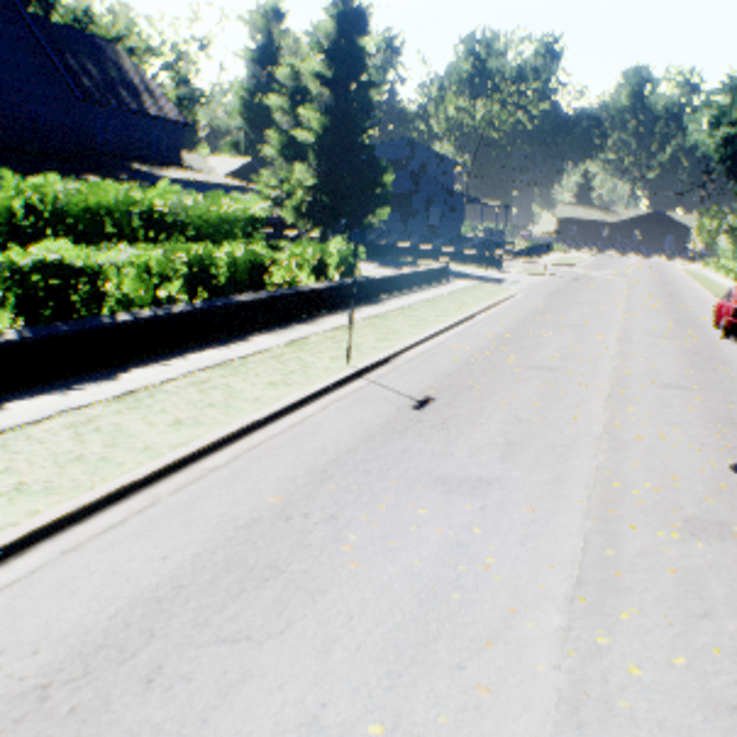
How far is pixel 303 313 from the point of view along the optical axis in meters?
20.2

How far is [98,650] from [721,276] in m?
67.3

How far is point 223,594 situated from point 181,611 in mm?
370

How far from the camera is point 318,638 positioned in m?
5.46

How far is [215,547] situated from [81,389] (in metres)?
5.41

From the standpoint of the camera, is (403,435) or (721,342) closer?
(403,435)

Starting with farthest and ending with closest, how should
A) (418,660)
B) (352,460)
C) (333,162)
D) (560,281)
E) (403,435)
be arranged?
(333,162)
(560,281)
(403,435)
(352,460)
(418,660)

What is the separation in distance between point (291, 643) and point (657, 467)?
6.28 m

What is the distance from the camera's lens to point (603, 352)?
62.2ft

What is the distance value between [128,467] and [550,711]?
520cm

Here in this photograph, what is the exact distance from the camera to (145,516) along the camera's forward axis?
741 cm

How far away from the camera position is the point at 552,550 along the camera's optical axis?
7.13 meters

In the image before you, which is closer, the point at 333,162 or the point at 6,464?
the point at 6,464

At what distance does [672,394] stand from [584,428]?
4009mm

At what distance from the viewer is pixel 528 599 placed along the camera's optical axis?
617 centimetres

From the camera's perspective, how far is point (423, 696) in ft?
15.9

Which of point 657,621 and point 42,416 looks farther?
point 42,416

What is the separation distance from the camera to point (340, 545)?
22.9 ft

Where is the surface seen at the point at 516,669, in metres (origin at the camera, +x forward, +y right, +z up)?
(5.18, 1.02, -2.05)

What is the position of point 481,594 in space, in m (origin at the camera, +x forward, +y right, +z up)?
(6.21, 0.94, -1.83)

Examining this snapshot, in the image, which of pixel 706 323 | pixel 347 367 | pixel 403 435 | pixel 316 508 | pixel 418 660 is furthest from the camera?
pixel 706 323

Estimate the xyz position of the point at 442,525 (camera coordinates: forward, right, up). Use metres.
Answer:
(7.55, 0.75, -1.55)

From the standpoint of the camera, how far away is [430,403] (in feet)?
40.8
